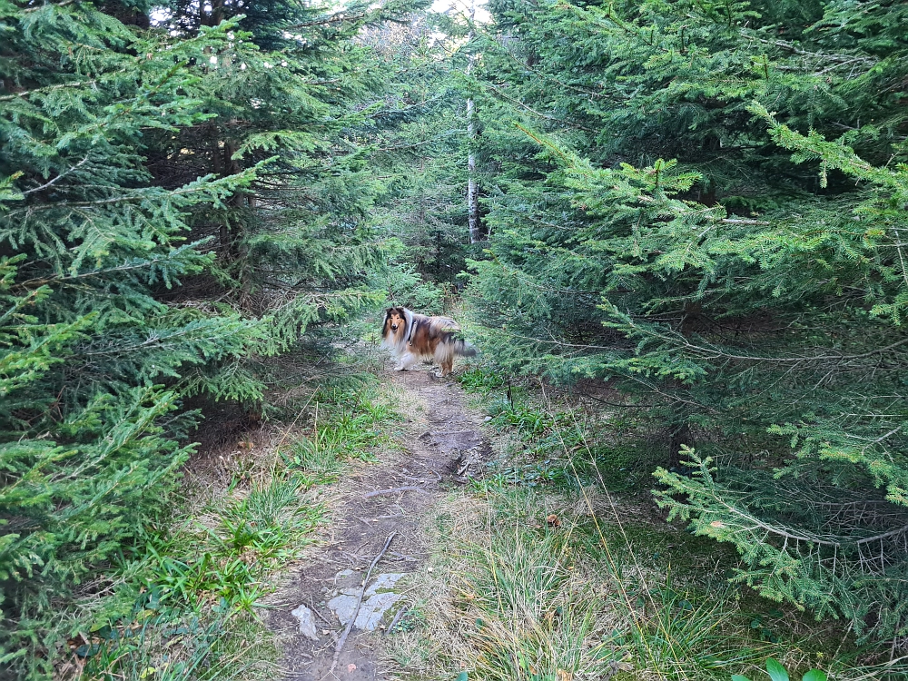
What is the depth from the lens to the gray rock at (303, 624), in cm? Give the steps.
Opposite edges: (299, 604), (315, 640)
Physical size across the view ≈ 28.8 cm
Size in the image = √((315 − 299)² + (640 − 604)²) = 39 px
Focal length ≈ 430 px
Distance = focal length × physical size / size in the image = 430 × 28.8 / 39 = 317.5 cm
